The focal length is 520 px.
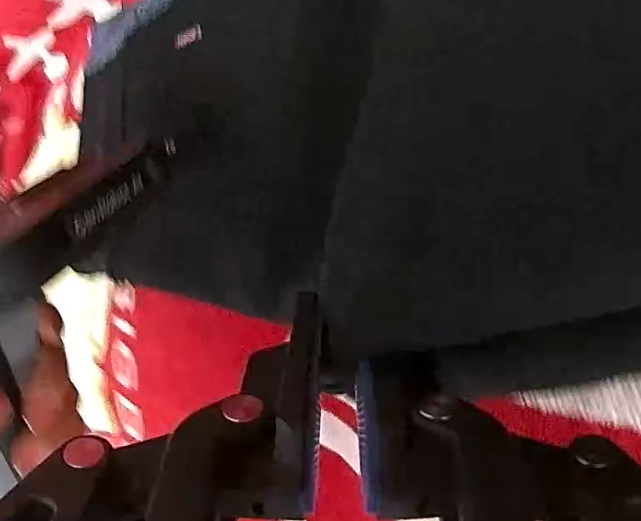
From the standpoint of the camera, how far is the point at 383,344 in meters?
0.115

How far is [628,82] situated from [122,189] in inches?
6.80

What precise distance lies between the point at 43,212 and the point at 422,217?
12.7 centimetres

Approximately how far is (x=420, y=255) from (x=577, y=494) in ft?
0.219

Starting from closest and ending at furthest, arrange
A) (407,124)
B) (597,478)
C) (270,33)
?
1. (597,478)
2. (407,124)
3. (270,33)

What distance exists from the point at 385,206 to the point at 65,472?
9.2 cm

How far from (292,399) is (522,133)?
0.074 metres

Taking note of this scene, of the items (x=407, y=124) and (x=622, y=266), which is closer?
(x=622, y=266)

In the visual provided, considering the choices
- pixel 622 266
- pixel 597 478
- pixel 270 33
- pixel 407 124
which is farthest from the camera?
pixel 270 33

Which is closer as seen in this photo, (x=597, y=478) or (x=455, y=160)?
(x=597, y=478)

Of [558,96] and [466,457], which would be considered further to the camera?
[558,96]

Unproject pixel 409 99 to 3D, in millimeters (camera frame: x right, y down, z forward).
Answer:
(23, -40, 124)

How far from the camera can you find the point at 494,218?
4.36 inches

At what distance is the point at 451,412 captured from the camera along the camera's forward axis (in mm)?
86

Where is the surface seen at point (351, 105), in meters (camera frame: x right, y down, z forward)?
(0.010, -0.049, 0.159)

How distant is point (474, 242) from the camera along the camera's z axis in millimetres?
113

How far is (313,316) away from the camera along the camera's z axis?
12.1cm

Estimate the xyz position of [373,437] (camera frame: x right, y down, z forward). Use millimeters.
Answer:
(9, 32, 88)

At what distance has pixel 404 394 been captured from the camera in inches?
3.86

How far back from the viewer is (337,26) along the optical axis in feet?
0.520

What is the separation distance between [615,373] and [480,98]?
0.072 m

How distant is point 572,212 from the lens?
10.0 cm

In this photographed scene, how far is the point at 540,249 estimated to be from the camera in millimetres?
104
